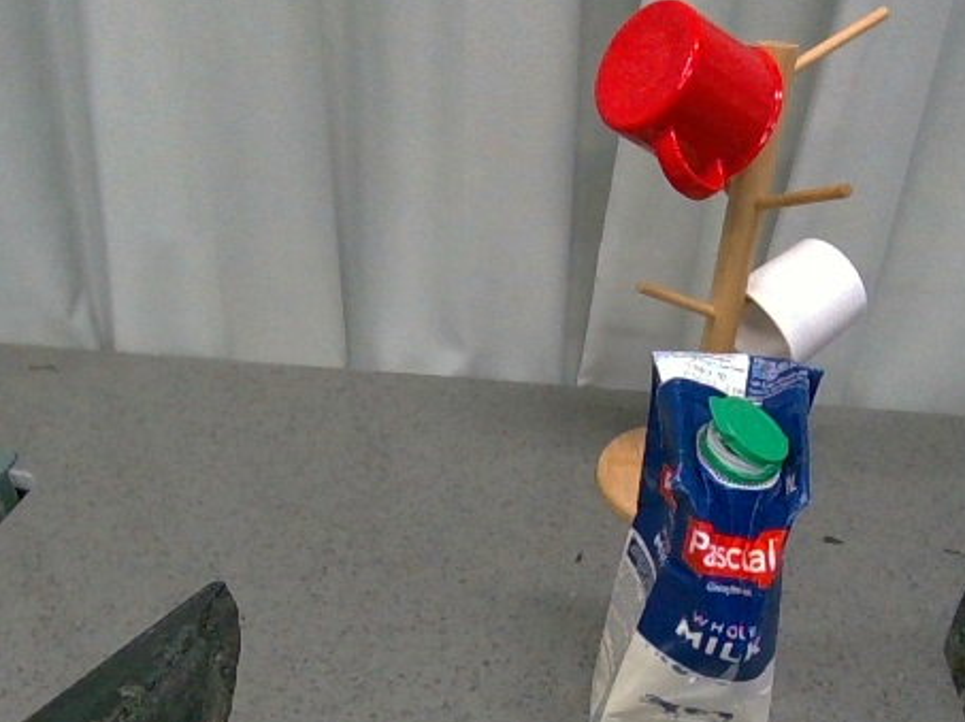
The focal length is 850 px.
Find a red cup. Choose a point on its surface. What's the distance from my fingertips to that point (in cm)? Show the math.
Where the fingertips would meet: pixel (594, 615), depth ~ 10.2 cm
Red cup: pixel (691, 94), depth ~ 40.0 cm
Forward = object depth - fingertip depth = 40.0 - 10.2 = 29.8 cm
Right of the fingertips ~ 7.6 cm
Down from the fingertips ~ -19.1 cm
Distance = sqrt(forward**2 + right**2 + down**2) = sqrt(29.8**2 + 7.6**2 + (-19.1)**2) = 36.2 cm
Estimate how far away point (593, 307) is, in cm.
67.1
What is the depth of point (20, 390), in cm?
66.8
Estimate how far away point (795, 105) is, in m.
0.587
